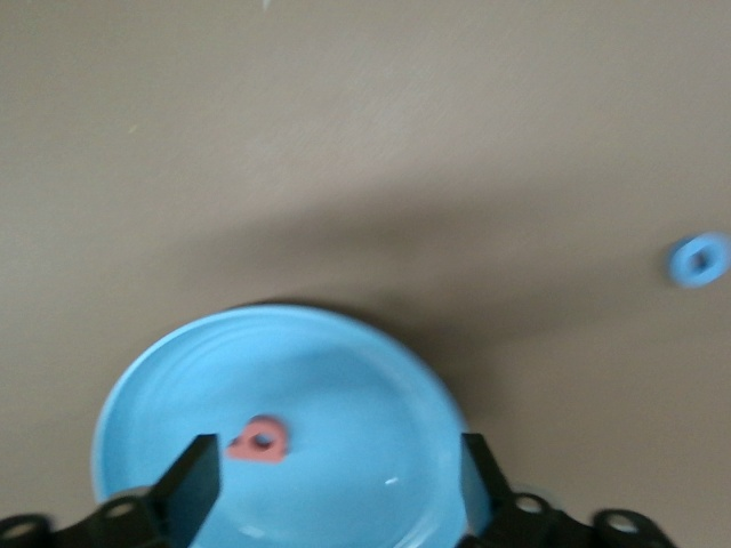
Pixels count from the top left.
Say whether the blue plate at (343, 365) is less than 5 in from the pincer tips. Yes
